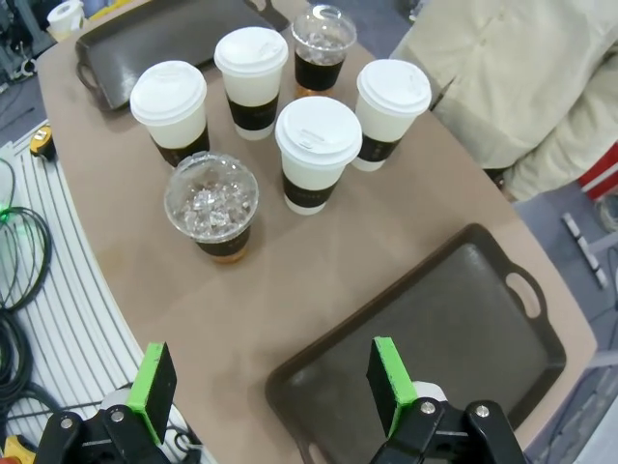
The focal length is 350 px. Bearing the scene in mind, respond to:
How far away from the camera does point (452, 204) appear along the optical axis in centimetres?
51.8

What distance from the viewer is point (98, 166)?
18.98 inches

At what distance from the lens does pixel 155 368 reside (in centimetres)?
10.3

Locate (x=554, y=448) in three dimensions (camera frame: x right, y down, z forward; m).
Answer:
(1.258, 1.066, 1.238)

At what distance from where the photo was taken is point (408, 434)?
0.256 feet

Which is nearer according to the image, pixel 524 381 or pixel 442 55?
pixel 524 381

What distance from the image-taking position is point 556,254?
1.570 metres

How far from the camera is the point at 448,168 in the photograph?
0.540 m

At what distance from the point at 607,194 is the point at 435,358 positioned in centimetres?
232.9

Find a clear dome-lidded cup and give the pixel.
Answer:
(212, 209)

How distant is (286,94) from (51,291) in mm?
578

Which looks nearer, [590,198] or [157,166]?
[157,166]

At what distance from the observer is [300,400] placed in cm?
40.3

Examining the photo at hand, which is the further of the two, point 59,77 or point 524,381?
point 59,77

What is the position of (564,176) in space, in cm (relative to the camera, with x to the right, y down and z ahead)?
(48.3, -12.1, 53.2)

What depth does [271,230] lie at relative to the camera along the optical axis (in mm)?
475

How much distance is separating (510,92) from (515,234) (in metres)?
0.238

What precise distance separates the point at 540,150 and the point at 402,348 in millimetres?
455
